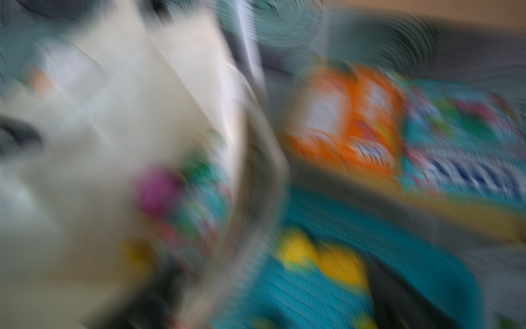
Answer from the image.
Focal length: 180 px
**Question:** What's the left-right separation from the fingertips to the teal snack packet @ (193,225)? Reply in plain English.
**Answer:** Taken left-right from the claw, the teal snack packet @ (193,225) is located 0.099 metres to the left.

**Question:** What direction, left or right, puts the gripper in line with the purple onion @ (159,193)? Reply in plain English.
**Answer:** In this image, the purple onion @ (159,193) sits on the gripper's left.

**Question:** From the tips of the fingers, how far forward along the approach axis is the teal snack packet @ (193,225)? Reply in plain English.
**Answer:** Along where the gripper points, the separation between its tips and the teal snack packet @ (193,225) is 0.121 metres.

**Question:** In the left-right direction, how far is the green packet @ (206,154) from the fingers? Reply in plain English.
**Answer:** To line the gripper up with the green packet @ (206,154), it needs to move 0.105 metres to the left.

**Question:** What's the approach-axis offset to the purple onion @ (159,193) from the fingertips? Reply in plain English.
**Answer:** Ignoring sideways offset, the purple onion @ (159,193) is ahead of the fingertips along the tool axis by 0.173 metres.

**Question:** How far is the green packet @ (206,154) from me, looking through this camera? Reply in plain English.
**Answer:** From the viewpoint of this photo, the green packet @ (206,154) is 0.316 metres away.

